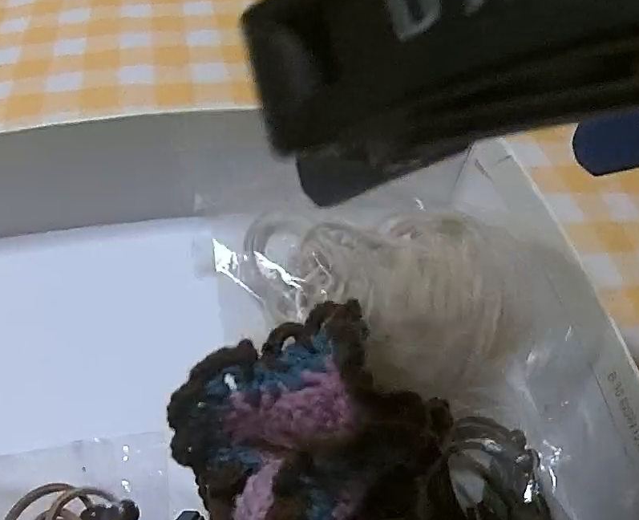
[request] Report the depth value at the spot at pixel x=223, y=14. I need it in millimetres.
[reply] 339 mm
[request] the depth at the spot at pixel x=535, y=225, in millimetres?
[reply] 200 mm
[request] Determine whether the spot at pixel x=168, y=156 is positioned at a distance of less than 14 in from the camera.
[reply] Yes
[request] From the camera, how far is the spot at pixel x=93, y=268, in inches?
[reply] 7.8 in
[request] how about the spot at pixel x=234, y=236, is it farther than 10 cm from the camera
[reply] Yes
